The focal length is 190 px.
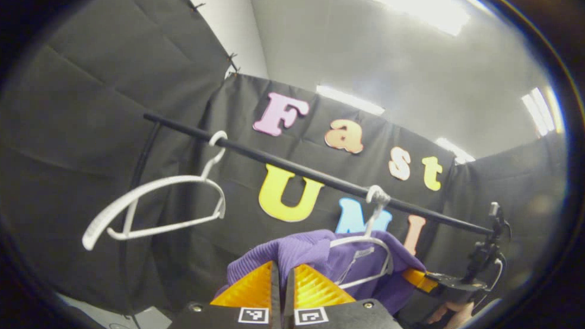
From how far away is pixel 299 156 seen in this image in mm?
1055

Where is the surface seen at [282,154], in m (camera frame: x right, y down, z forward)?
(-0.054, -0.063, 1.047)

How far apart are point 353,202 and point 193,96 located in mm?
1155

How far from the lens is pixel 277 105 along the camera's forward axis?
3.781ft

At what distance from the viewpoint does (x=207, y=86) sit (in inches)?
41.80

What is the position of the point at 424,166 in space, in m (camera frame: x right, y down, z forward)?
(0.957, 0.020, 1.126)

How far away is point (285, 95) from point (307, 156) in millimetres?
515

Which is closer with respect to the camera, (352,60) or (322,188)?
(322,188)

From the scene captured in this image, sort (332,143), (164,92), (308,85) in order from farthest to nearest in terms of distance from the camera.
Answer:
(308,85), (332,143), (164,92)

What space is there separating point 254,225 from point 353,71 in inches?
89.44

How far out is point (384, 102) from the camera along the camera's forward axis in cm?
241.9

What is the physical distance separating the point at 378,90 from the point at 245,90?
1921 millimetres

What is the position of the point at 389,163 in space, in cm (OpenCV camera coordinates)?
(62.0, -0.4, 109.8)

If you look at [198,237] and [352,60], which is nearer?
[198,237]

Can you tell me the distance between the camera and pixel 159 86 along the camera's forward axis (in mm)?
704

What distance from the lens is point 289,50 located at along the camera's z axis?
6.447 feet

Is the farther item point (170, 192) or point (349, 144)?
point (349, 144)

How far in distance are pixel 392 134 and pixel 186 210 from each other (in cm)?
139.9

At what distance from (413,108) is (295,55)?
1837 millimetres

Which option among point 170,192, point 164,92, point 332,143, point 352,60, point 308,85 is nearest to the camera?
point 164,92

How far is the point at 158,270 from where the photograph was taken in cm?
71.5

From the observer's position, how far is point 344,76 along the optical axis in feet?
7.245

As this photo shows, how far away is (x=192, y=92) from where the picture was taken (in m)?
0.950
